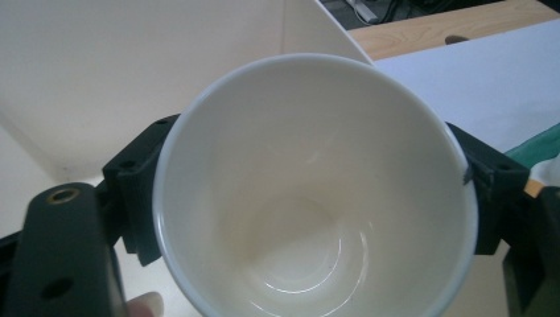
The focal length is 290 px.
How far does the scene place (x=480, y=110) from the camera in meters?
0.337

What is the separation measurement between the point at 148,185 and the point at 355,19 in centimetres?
184.4

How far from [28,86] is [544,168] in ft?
1.418

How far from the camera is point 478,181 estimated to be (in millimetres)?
76

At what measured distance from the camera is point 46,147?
231 mm

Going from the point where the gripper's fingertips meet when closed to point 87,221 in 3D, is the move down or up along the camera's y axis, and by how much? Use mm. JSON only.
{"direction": "down", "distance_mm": 18}

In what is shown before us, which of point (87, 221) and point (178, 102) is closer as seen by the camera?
point (87, 221)

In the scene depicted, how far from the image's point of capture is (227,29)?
0.718ft

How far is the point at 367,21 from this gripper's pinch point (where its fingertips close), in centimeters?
176.0

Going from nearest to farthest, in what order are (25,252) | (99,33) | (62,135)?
(25,252)
(99,33)
(62,135)

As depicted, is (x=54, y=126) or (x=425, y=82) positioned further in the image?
(x=425, y=82)

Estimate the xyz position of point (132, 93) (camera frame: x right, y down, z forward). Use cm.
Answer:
(-11.8, -5.3, 22.9)

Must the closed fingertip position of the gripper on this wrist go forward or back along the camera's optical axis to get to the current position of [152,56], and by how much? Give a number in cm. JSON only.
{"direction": "forward", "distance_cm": 10.8}

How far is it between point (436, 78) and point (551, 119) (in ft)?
0.445

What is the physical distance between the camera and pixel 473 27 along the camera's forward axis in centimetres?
48.0

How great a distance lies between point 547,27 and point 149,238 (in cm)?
63.4

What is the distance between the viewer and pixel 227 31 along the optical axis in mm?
219

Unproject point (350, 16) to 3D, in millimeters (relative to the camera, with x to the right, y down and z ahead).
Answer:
(414, -835, 1675)

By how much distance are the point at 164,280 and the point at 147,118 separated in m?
0.133

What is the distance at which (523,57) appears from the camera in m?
0.403

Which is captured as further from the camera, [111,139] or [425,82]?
[425,82]

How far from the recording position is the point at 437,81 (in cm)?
36.2

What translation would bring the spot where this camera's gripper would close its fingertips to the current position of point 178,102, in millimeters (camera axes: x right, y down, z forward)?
(-92, -44, 139)

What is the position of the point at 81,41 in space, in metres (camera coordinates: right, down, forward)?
(-0.137, -0.080, 0.195)

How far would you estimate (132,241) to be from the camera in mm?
78

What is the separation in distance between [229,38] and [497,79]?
0.356 metres

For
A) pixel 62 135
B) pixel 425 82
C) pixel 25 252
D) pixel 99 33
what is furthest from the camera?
pixel 425 82
